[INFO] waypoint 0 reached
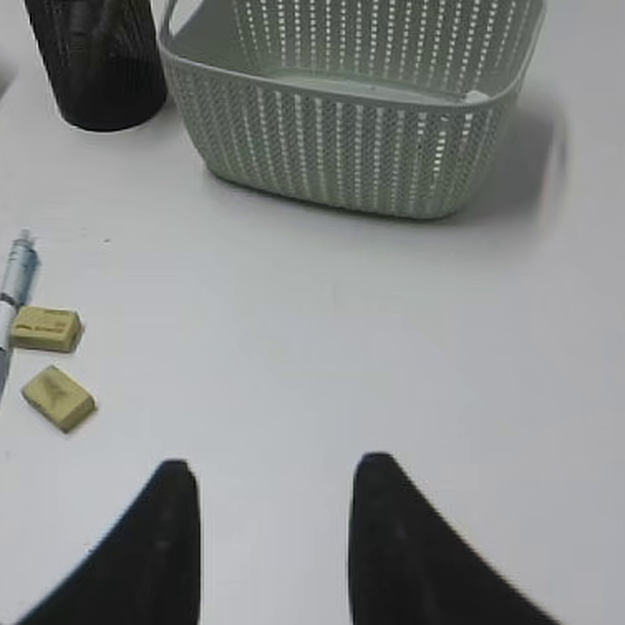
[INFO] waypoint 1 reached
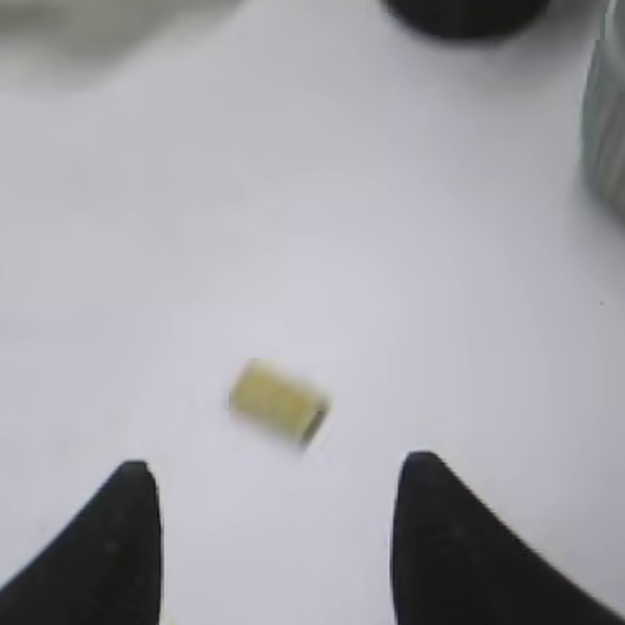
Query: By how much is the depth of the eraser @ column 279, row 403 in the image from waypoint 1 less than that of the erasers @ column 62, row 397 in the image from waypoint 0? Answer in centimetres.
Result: 9.2 cm
